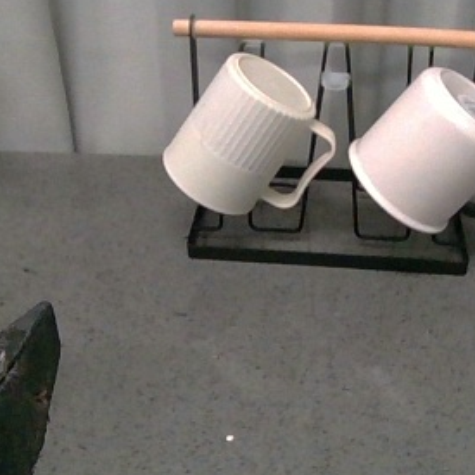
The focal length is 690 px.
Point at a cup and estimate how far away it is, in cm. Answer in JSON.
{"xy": [225, 158], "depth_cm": 48.9}
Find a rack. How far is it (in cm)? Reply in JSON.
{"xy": [335, 228], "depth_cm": 59.4}
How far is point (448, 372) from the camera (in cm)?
45.8
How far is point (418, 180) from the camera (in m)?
0.472
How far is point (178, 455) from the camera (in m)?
0.403
